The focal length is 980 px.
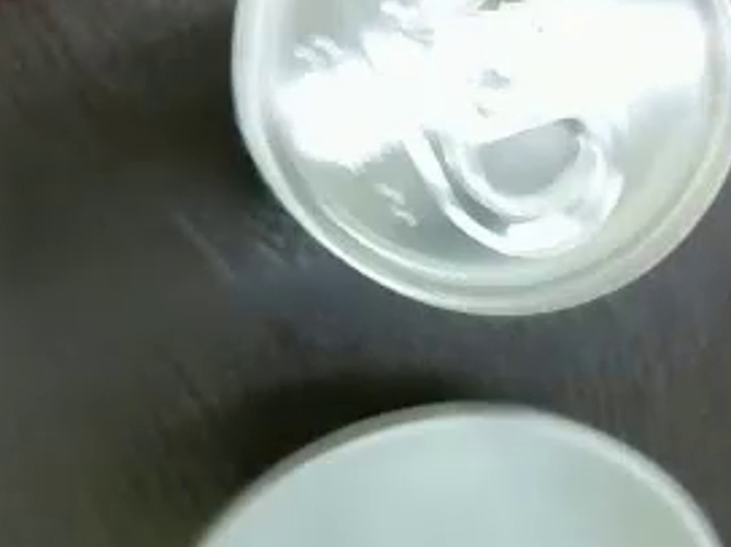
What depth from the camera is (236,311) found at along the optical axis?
0.700 feet

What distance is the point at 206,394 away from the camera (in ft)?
0.704

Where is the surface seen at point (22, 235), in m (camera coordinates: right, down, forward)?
(-0.073, -0.009, 0.202)

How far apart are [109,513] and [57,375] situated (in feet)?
0.112

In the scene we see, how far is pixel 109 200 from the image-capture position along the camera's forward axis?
205 millimetres

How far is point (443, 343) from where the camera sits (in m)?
0.222

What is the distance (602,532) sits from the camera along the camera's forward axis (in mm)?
171

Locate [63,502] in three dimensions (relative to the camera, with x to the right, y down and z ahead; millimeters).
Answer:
(-68, 52, 210)

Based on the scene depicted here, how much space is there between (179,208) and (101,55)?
1.47 inches

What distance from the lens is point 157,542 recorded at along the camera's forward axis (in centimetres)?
21.5

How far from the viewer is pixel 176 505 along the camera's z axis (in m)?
0.215

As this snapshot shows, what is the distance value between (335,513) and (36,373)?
73 millimetres

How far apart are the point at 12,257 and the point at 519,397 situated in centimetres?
11.9

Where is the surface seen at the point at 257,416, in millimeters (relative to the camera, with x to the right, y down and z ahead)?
(-24, 32, 217)

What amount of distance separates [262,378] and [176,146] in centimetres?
5.5

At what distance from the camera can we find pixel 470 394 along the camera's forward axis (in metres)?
0.225

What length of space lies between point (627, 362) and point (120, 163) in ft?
0.411

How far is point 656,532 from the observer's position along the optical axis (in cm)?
16.4
